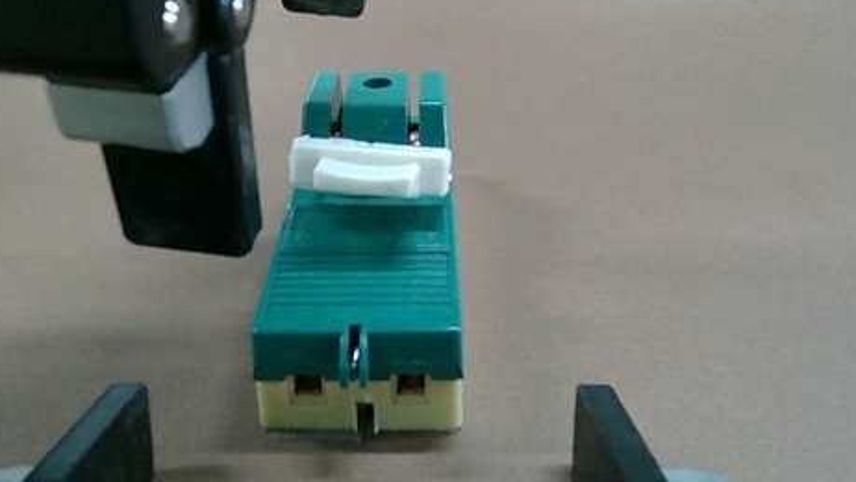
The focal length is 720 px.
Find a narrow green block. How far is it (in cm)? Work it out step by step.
Position in the image: (362, 290)
Edges: (273, 253), (458, 253)
Span in pixels = 458 - 273 = 185 px
True span ≈ 4.3 cm
Distance = focal length · true span / span in pixels = 720 · 4.3 / 185 = 16.7 cm
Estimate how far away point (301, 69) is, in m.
0.36
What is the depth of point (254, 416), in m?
0.16
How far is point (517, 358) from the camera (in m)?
0.17
